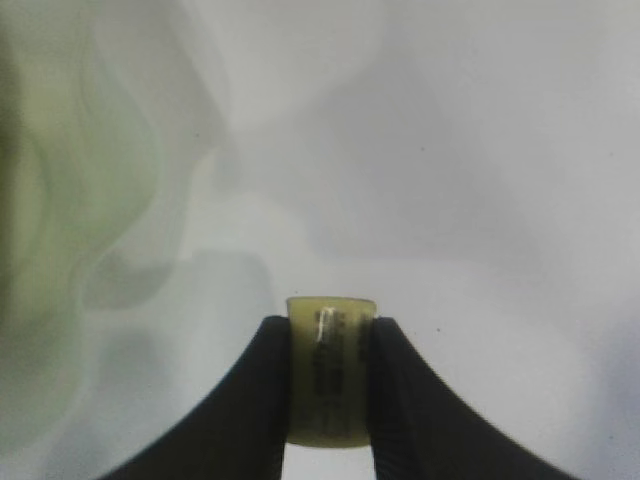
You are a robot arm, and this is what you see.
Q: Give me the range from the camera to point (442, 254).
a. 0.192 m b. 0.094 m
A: a. 0.192 m
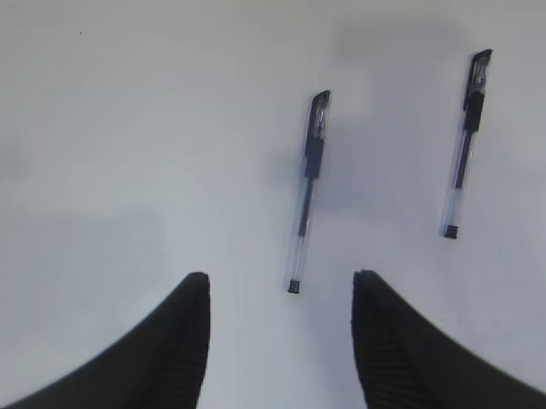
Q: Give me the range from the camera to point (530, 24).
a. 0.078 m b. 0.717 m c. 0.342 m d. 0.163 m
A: c. 0.342 m
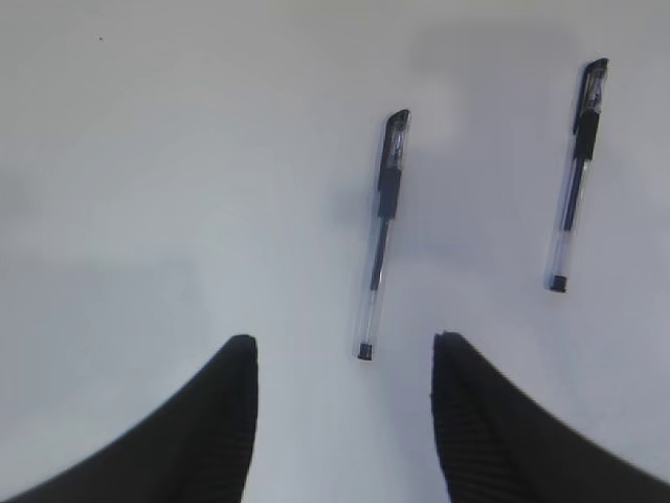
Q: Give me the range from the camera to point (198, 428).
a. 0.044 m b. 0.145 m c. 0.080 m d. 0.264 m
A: c. 0.080 m
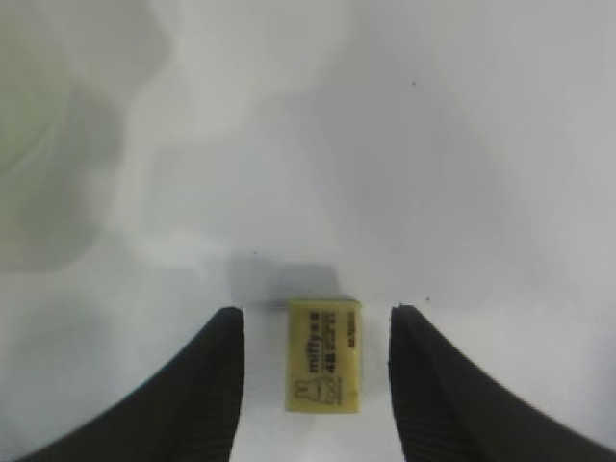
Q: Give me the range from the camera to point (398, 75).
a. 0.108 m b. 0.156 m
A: b. 0.156 m
